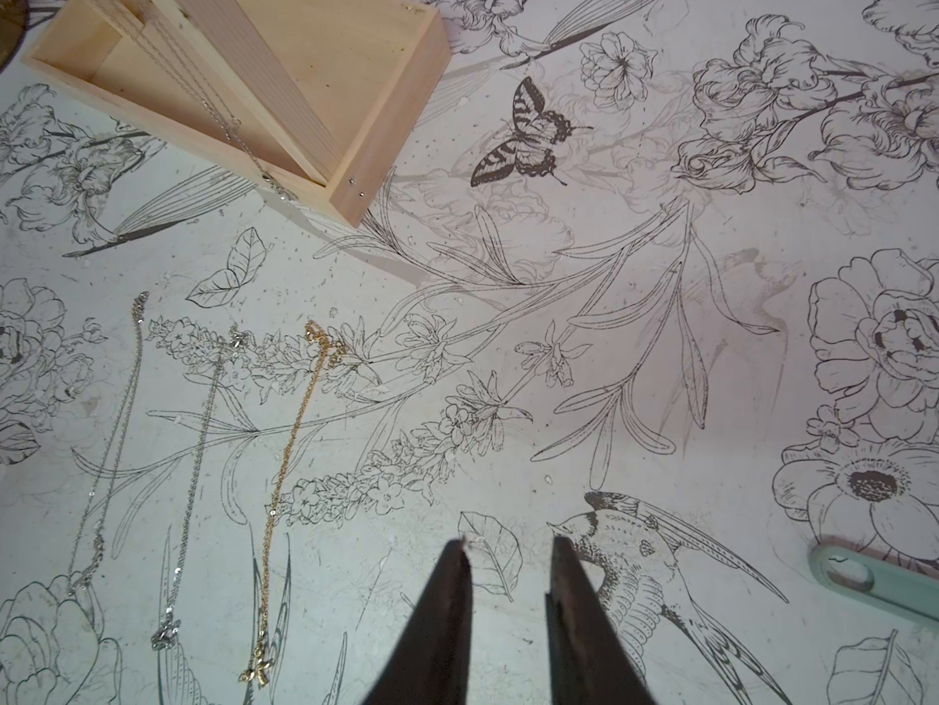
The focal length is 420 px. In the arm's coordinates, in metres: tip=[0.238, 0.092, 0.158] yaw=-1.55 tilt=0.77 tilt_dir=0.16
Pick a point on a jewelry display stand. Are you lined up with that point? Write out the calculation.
Jewelry display stand: pixel (319, 56)
Spot straight below the gripper: (543, 503)
Offset right in the picture ~ -0.173 m
Offset up in the picture ~ 0.316 m
Picture right, in the arm's axes = (cos(yaw), sin(yaw)) = (cos(-1.55), sin(-1.55)) = (0.021, -1.000)
Picture up, in the arm's axes = (-sin(yaw), cos(yaw)) = (1.000, 0.021)
Move = offset right * picture right + offset up * picture up = -0.173 * (0.021, -1.000) + 0.316 * (1.000, 0.021) = (0.312, 0.180) m
New position = tip + move = (0.238, 0.092) + (0.312, 0.180) = (0.550, 0.272) m
Length of the move = sqrt(0.312**2 + 0.180**2) = 0.360 m
Lined up (within 0.02 m)? 0.360 >= 0.02, so no
